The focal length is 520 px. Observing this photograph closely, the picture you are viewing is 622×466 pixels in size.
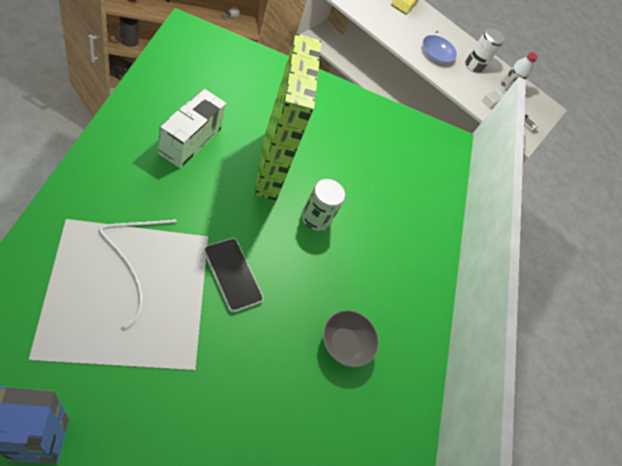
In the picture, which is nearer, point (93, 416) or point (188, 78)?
point (93, 416)

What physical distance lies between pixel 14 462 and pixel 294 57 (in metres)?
0.85

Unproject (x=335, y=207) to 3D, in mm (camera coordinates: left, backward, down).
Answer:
(-54, -1121, -56)

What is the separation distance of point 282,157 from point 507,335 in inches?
21.97

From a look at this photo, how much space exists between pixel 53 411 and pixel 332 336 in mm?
535

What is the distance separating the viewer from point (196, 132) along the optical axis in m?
1.14

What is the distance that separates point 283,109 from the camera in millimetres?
966

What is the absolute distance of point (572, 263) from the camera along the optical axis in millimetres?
2634

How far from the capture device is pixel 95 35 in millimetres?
1797

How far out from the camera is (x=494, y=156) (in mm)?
1316

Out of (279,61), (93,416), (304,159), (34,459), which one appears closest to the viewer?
(34,459)

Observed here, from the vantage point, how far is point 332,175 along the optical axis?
1.30 m

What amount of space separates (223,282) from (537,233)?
2.10 meters

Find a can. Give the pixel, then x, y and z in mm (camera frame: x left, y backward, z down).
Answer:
(323, 205), at (-26, -1115, -60)

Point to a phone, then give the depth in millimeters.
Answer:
(233, 275), 1077 millimeters

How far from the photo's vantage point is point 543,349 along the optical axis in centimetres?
231.6

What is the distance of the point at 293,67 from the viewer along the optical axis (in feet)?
3.28

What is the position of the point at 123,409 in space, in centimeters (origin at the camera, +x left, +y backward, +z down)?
(32.5, -90.2, 30.7)

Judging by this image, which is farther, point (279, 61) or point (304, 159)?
point (279, 61)

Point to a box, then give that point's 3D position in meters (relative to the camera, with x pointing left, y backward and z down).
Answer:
[31, 425], at (0.369, -0.685, 0.255)
